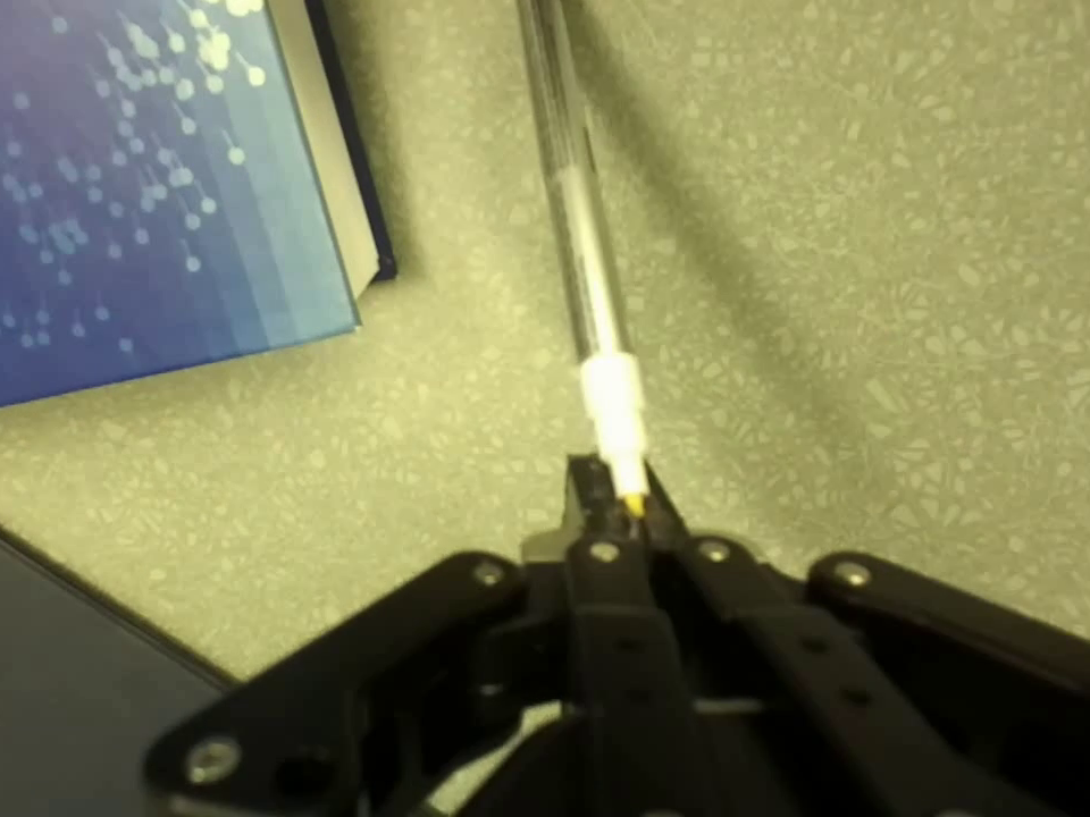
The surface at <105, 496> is 0 in above the tabletop.
